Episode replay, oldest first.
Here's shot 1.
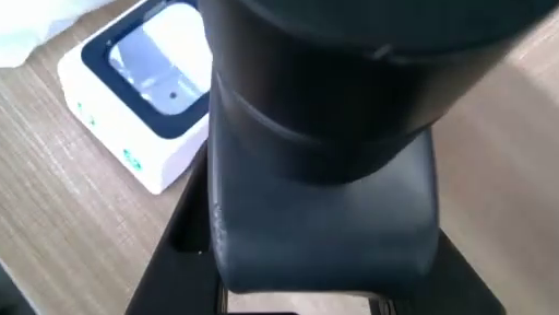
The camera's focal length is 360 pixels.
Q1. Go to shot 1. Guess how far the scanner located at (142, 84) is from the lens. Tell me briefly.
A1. It's roughly 20 cm from the lens.

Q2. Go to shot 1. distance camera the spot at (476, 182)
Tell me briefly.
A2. 30 cm from the camera.

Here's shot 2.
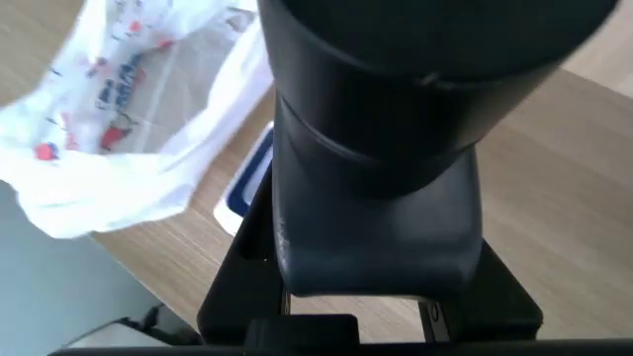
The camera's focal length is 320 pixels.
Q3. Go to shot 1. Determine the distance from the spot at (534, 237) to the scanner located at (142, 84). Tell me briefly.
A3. Roughly 32 cm in a straight line.

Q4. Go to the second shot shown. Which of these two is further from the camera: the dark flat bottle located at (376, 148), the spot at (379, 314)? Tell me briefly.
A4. That would be the spot at (379, 314).

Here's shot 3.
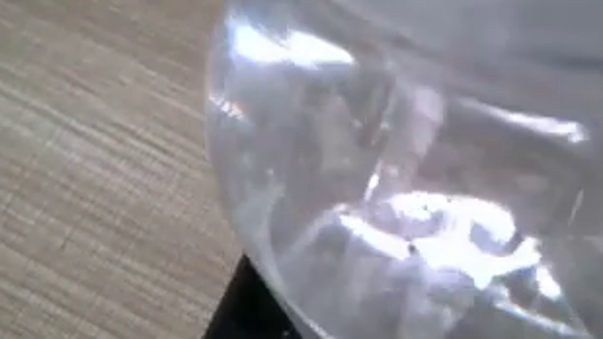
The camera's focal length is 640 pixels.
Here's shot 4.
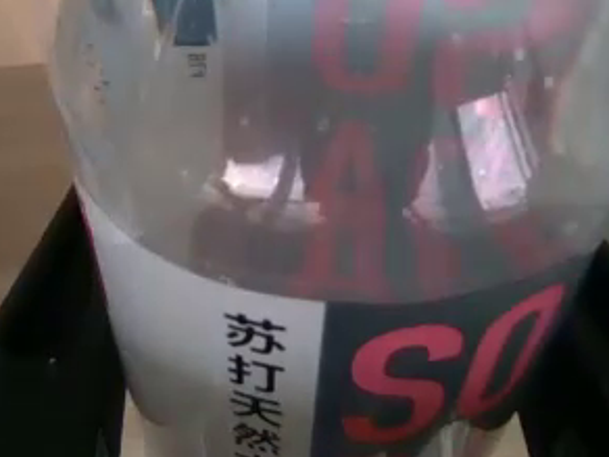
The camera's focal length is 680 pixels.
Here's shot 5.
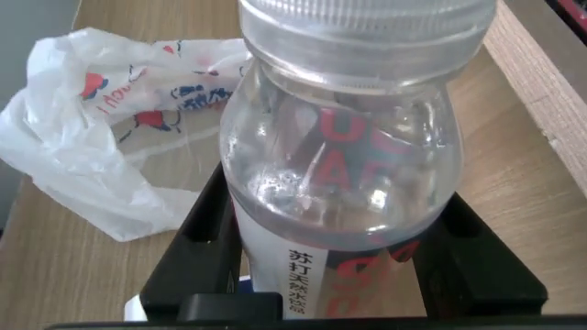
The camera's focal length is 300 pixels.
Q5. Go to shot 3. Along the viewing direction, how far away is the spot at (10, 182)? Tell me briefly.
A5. The spot at (10, 182) sits about 22 cm away.

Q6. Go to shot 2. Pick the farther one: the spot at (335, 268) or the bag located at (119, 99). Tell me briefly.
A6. I'd go with the bag located at (119, 99).

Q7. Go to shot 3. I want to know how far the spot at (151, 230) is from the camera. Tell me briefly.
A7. Depth: 21 cm.

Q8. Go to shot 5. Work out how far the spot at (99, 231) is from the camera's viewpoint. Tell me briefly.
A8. It's 26 cm away.

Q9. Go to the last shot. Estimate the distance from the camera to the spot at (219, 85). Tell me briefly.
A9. The camera is 37 cm from the spot at (219, 85).

